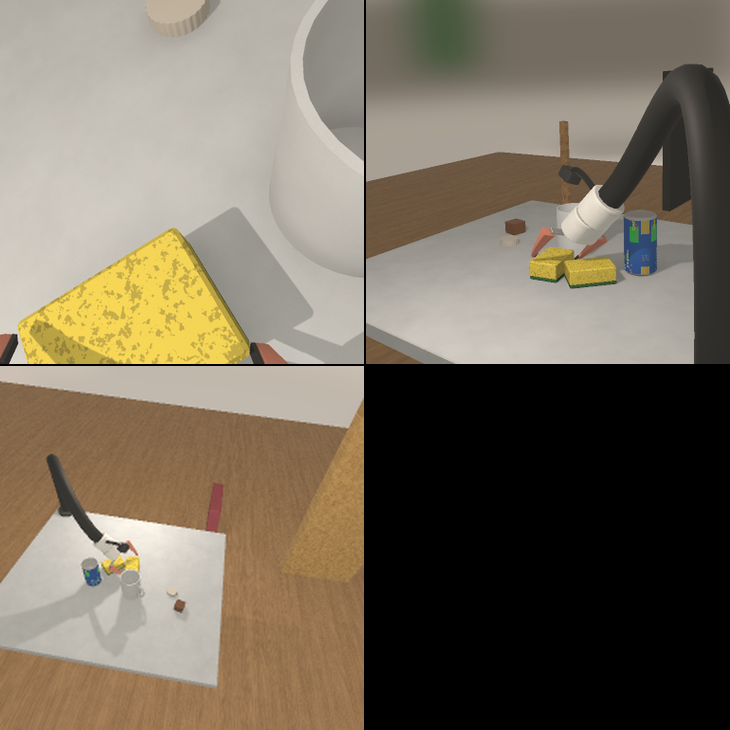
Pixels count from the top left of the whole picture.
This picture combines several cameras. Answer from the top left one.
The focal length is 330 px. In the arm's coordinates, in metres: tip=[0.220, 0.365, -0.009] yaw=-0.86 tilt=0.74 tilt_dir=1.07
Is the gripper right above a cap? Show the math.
Cap: pixel (176, 16)
Spot straight below the gripper: (149, 338)
Offset right in the image ≈ 0.019 m
Offset up in the image ≈ 0.208 m
Image right, in the arm's axes = (cos(yaw), sin(yaw)) = (cos(-0.86), sin(-0.86)) = (0.652, -0.758)
Image up, in the arm's axes = (-sin(yaw), cos(yaw)) = (0.758, 0.652)
Move = offset right * image right + offset up * image up = 0.019 * (0.652, -0.758) + 0.208 * (0.758, 0.652) = (0.170, 0.121) m
New position = tip + move = (0.220, 0.365) + (0.170, 0.121) = (0.390, 0.486) m
Distance to move = sqrt(0.170^2 + 0.121^2) = 0.209 m
Lined up (within 0.02 m)? 0.209 >= 0.02, so no
